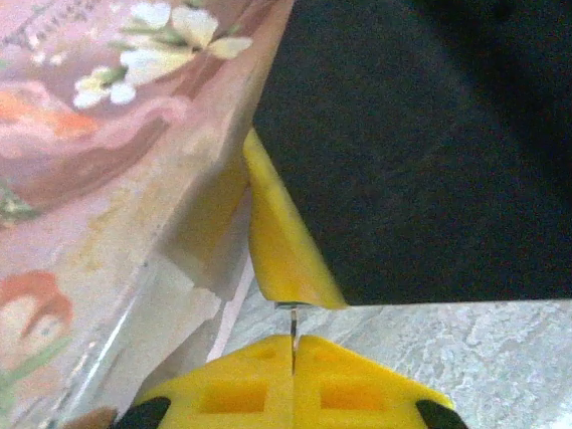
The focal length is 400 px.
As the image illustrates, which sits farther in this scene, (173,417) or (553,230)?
(173,417)

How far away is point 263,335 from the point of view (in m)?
0.14

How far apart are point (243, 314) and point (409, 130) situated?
4.31 inches

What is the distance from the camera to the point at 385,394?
64mm

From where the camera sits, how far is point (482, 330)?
14.1cm

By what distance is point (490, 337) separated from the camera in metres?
0.14

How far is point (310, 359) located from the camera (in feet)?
0.25

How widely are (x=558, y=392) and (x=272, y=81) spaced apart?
0.459 feet

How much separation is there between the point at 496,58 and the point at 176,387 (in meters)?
0.07

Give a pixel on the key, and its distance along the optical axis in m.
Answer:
(293, 327), 0.133 m

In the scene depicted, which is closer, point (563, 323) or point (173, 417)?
point (173, 417)

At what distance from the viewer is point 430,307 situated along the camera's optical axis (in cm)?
14.5

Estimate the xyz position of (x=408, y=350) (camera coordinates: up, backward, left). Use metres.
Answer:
(-0.047, -0.137, -0.042)

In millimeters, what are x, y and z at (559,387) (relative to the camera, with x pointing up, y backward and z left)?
(-58, -132, -91)

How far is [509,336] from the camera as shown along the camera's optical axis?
14.0 centimetres

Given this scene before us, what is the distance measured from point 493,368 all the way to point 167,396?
0.381 ft

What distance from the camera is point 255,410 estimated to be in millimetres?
67

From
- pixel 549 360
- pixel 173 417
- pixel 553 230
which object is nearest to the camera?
pixel 553 230
